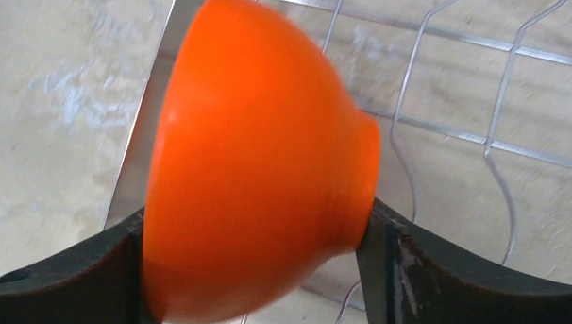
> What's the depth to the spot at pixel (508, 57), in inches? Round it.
about 9 in
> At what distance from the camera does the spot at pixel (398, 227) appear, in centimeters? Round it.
about 11 cm
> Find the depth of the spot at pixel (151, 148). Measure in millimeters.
about 245 mm
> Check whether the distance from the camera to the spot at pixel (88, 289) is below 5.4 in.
yes
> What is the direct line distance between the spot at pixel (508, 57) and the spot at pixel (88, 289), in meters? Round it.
about 0.22 m
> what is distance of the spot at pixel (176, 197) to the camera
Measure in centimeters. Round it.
about 9 cm
